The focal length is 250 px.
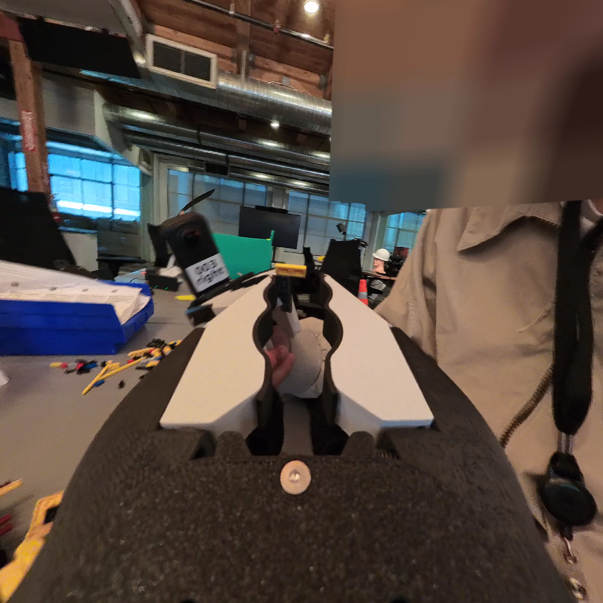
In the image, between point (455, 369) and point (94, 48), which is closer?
point (455, 369)

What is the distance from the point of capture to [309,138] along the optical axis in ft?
16.205

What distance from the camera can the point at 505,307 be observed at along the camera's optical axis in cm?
26.2

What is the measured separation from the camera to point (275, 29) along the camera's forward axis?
2383mm

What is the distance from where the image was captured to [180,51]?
2696 mm

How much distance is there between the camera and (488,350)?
267 mm

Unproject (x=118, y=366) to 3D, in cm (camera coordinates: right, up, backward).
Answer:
(-30.6, -10.9, -42.3)

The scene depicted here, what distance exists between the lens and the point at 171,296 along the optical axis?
97.1 centimetres

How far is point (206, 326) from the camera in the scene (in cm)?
9.6

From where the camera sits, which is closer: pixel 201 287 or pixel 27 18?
pixel 201 287

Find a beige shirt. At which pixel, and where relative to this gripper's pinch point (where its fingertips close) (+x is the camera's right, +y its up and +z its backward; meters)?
(483, 326), offset (0.198, -0.042, -0.123)

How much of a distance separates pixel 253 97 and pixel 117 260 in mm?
2809

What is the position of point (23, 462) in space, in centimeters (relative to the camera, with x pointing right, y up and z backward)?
(-26.7, -15.5, -24.3)

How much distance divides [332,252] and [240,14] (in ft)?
8.319

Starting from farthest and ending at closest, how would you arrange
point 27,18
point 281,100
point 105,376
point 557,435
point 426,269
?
point 281,100 → point 27,18 → point 105,376 → point 426,269 → point 557,435

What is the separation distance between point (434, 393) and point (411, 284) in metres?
0.328

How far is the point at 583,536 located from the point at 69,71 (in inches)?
243.95

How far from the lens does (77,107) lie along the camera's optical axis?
4.227m
